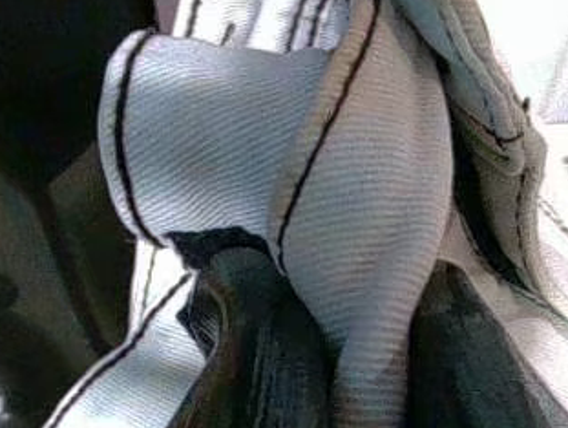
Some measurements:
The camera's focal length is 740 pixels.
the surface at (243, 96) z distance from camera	9.4 centimetres
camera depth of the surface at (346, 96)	8.5 centimetres
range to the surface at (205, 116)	9.7 centimetres
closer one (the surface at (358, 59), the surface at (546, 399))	the surface at (546, 399)
